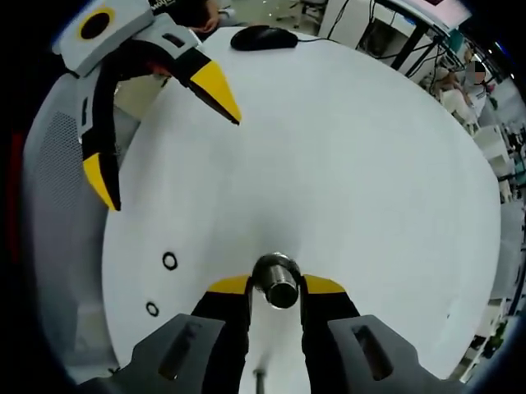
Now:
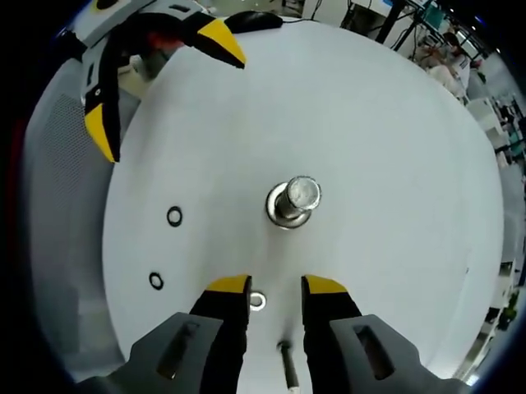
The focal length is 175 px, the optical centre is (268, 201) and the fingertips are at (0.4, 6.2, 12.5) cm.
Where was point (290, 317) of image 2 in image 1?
[267, 347]
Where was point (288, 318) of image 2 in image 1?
[265, 349]
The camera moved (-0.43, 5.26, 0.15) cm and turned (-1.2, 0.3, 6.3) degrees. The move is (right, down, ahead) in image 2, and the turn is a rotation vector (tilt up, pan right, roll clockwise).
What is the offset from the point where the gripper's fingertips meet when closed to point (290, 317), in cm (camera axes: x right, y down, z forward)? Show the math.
Same point in image 1: (267, 347)
Lens distortion: too large to triangulate
Depth ~ 13.3 cm
Right of the camera ~ 2.0 cm
Down from the camera ~ 10.6 cm
Offset = (right, down, depth) - fingertips = (2.0, 10.6, 13.3) - (0.4, 6.2, 12.5) = (1.6, 4.4, 0.8) cm
If I closed now, would that point be between the fingertips? no
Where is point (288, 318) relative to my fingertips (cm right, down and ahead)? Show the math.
Same point in image 1: (265, 349)
Lens distortion: too large to triangulate
Depth ~ 13.3 cm
Right of the camera ~ 1.9 cm
Down from the camera ~ 10.8 cm
Offset = (right, down, depth) - fingertips = (1.9, 10.8, 13.3) - (0.4, 6.2, 12.5) = (1.5, 4.6, 0.8) cm
If I closed now, would that point be between the fingertips? no
